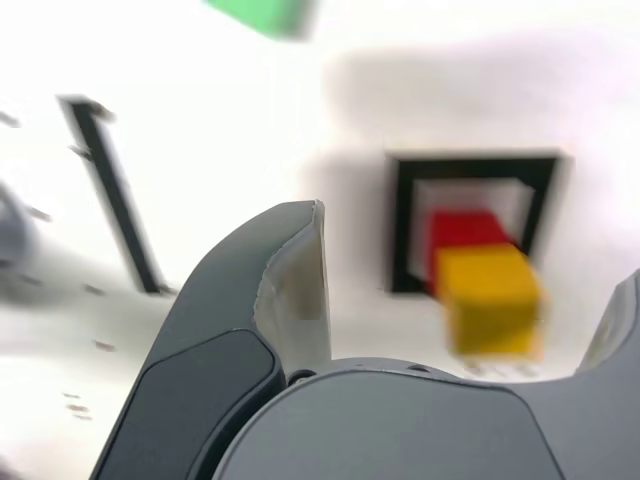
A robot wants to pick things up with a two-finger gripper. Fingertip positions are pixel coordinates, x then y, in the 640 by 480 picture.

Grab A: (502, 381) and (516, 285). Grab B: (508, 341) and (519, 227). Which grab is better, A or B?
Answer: B

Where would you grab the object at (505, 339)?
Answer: [[421, 291], [544, 287]]

